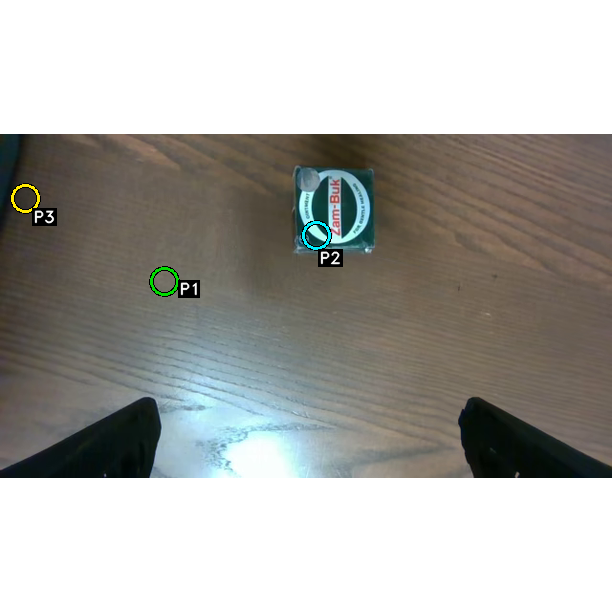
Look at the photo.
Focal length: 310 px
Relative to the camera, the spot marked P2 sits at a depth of 237 millimeters.
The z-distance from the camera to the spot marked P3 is 230 millimeters.
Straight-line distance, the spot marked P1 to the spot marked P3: 117 millimeters.
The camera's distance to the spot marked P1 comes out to 246 millimeters.
